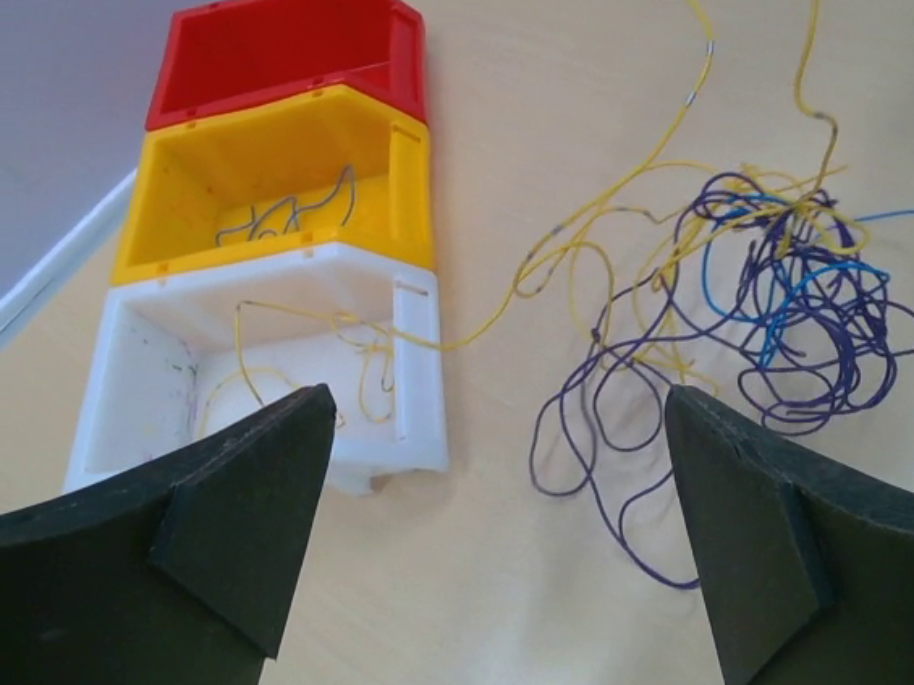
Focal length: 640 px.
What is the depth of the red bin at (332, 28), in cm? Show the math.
Actual span ≈ 18.2 cm
Edge pixels: (165, 53), (422, 45)
Span in the image = √((422 − 165)² + (53 − 45)²) = 257 px
Depth = focal length × actual span ÷ span in the image = 640 × 18.2 ÷ 257 = 45.3 cm
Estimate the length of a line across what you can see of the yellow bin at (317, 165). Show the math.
Actual span ≈ 18.1 cm
Edge pixels: (135, 189), (428, 175)
Span in the image = √((428 − 135)² + (189 − 175)²) = 293 px
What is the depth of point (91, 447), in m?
0.316
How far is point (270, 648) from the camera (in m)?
0.115
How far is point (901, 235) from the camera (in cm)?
37.4
